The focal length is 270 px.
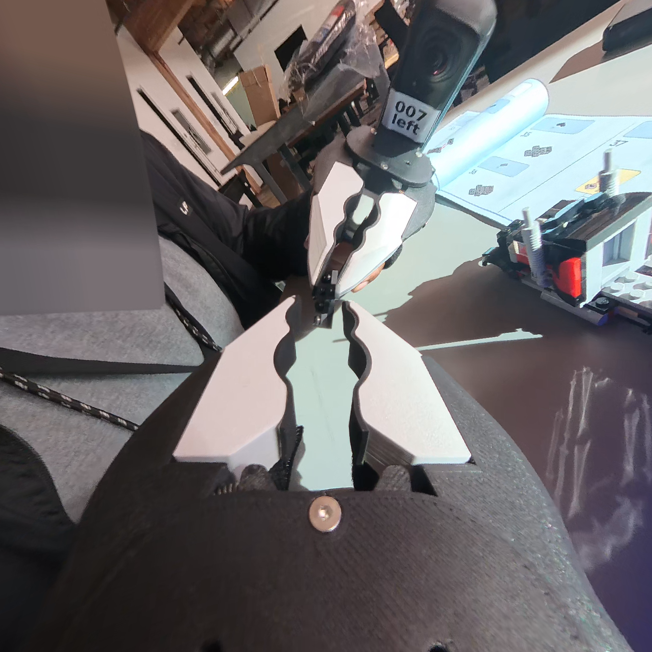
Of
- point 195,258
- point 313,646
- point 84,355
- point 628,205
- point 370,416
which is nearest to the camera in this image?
point 313,646

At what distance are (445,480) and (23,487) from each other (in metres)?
0.23

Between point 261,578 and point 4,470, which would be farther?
point 4,470

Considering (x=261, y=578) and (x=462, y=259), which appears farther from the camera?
(x=462, y=259)

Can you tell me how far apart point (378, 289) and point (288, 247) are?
6.20 inches

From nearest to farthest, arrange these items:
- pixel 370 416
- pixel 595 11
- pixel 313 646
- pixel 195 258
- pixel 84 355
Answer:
pixel 313 646, pixel 370 416, pixel 84 355, pixel 195 258, pixel 595 11

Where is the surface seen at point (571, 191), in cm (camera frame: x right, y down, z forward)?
(18.7, -10.2, 20.8)

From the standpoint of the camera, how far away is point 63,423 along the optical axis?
18.1 centimetres

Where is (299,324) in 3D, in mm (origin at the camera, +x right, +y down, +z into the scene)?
(-13, -1, 128)

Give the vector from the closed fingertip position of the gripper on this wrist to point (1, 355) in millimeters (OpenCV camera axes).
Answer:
(-190, 32, 9)

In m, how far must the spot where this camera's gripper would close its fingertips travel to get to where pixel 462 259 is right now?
0.15

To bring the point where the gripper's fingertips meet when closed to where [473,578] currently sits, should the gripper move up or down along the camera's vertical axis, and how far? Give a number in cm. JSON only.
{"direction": "down", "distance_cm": 5.5}

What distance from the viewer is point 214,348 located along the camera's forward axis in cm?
28.7

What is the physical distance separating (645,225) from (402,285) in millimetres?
150

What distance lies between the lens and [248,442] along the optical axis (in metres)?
0.07

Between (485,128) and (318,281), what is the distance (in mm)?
282

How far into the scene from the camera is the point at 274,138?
1657 mm

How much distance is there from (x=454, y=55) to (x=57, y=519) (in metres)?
0.36

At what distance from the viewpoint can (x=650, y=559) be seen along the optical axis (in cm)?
9.4

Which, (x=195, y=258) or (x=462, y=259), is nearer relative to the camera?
(x=462, y=259)

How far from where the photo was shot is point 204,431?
0.07m

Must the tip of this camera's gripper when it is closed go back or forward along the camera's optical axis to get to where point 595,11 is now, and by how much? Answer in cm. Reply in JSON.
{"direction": "forward", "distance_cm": 66.9}

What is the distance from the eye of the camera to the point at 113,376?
0.21 m

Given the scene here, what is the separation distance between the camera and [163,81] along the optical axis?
14.917 feet

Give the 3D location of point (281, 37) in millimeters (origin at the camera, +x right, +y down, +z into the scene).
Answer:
(-801, -5133, 4873)

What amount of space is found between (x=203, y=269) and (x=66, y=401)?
0.650 feet

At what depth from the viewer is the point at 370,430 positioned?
7.0 centimetres
